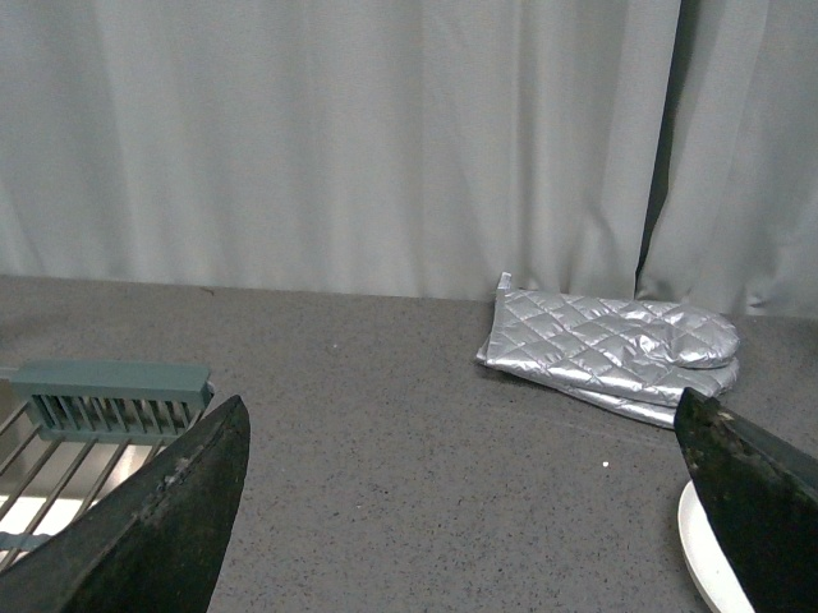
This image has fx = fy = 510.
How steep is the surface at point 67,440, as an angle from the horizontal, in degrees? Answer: 3
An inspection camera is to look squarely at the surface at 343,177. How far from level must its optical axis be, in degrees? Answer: 1
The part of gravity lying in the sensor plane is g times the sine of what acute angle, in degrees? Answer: 58
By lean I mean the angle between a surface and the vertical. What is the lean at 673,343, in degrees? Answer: 82
